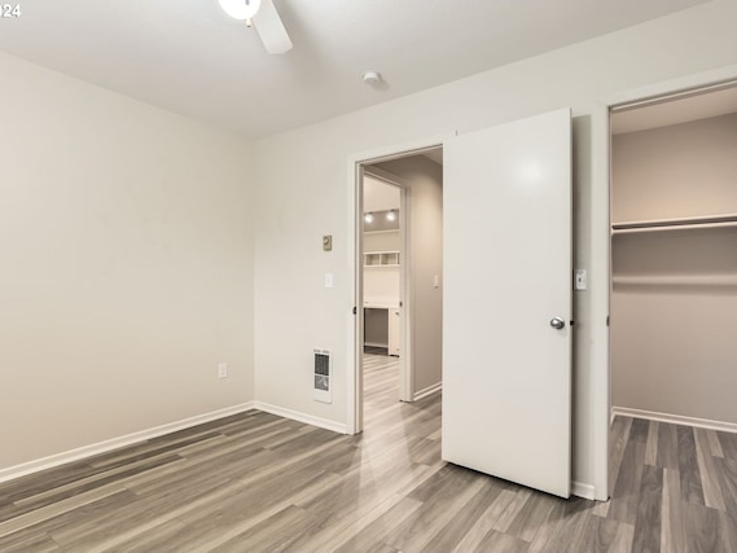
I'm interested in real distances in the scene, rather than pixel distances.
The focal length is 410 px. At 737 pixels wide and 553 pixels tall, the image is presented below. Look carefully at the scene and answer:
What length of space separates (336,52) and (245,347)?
2.62m

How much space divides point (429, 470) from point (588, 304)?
4.51ft

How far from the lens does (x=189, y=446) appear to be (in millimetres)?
2978

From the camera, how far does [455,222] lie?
8.58ft

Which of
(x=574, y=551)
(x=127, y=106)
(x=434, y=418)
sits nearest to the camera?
(x=574, y=551)

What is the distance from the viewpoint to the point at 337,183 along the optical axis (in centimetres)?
335

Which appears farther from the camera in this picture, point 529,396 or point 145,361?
point 145,361

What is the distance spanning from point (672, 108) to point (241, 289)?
3.88m

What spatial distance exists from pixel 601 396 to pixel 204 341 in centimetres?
296

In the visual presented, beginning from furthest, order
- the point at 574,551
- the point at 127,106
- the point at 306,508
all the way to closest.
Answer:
1. the point at 127,106
2. the point at 306,508
3. the point at 574,551

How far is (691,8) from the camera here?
6.46ft

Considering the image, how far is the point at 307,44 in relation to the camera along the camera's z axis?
2314 mm

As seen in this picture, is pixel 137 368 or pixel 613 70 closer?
pixel 613 70

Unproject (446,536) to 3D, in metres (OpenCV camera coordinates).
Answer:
(0.35, 1.18, 1.87)

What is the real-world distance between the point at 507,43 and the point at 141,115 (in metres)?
2.60

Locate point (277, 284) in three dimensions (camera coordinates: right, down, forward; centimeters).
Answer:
(-82, 7, 376)

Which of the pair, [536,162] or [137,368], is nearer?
[536,162]

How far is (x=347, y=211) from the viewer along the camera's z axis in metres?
3.27

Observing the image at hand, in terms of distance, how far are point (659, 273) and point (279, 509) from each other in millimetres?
3564

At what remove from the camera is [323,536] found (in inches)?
73.7

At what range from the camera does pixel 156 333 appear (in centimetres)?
321

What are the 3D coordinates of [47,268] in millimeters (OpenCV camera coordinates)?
(-2025, -49, 2652)

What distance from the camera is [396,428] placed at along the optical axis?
3.36 metres
